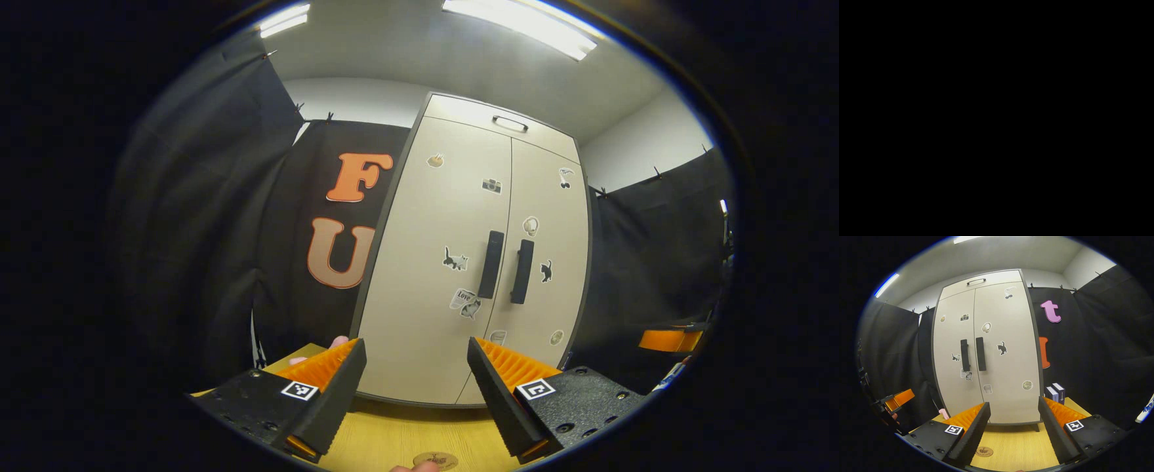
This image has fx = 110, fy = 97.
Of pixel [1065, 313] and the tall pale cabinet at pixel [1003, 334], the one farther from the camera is pixel [1065, 313].
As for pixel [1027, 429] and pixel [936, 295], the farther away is pixel [936, 295].
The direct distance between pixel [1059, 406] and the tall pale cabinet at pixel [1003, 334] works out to 36cm.
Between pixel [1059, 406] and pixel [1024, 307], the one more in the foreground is pixel [1059, 406].
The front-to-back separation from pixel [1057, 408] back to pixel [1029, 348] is 30cm.
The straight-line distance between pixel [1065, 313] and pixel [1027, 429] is 122cm.
